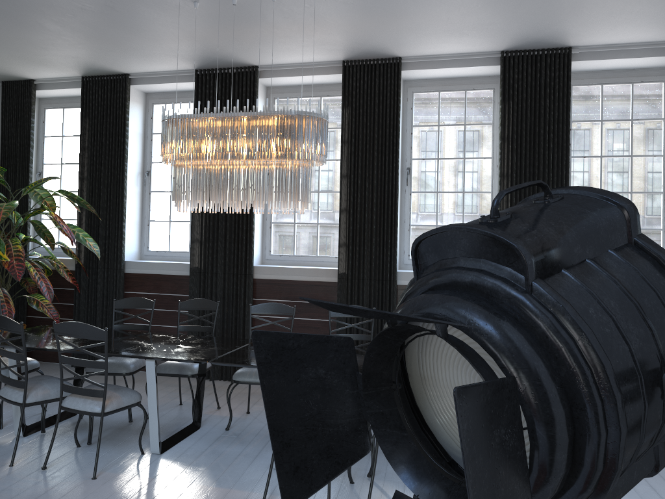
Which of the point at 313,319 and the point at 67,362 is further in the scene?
the point at 313,319

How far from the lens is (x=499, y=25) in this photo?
4.75m

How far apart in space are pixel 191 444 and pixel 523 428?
13.3 ft

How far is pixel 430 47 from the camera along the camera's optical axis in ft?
17.5

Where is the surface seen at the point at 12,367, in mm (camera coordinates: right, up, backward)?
(-2108, -929, -3793)

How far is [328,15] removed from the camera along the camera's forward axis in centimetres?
462

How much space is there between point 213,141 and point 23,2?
205 cm

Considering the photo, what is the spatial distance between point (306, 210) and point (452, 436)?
5638 mm

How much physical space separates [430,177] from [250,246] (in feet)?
6.58

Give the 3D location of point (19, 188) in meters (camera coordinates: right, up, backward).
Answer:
(-3.69, 0.45, -6.79)

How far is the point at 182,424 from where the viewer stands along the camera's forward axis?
460cm

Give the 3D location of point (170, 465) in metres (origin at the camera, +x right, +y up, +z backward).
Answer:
(-1.06, -1.57, -3.77)

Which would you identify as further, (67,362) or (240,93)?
(240,93)

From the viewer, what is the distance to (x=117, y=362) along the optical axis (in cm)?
469

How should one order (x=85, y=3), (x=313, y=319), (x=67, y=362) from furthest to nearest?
(x=313, y=319), (x=85, y=3), (x=67, y=362)

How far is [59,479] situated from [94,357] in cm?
310

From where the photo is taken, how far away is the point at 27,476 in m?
3.54

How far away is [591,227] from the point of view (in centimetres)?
63

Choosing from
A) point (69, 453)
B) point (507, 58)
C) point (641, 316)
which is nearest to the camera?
point (641, 316)

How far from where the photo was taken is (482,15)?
4.56m

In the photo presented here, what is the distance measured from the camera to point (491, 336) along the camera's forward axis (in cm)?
53

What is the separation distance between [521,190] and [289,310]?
2.39 metres

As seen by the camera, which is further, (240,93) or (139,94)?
(139,94)
